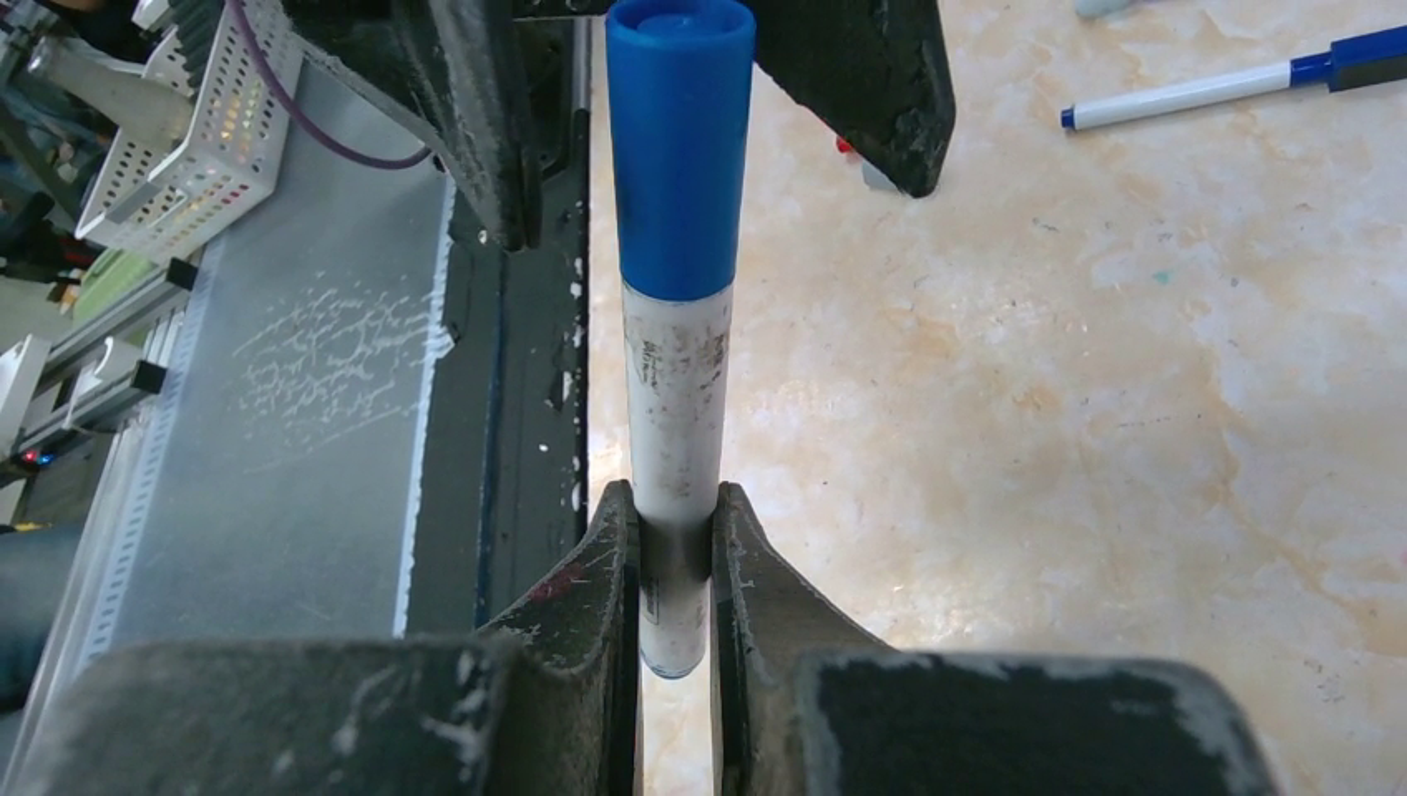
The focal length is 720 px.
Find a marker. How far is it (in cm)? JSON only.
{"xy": [1364, 58], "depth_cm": 23.0}
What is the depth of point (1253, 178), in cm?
24.5
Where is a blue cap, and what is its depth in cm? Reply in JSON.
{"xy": [681, 42], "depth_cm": 6.8}
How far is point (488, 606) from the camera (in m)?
0.361
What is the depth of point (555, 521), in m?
0.359
